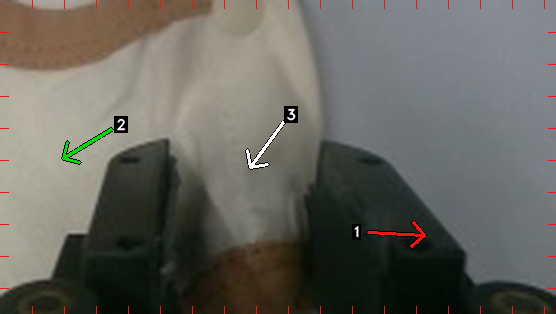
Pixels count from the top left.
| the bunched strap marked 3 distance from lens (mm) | 92 |
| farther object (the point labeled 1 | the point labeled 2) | point labeled 2 |
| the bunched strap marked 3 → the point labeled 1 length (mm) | 27 |
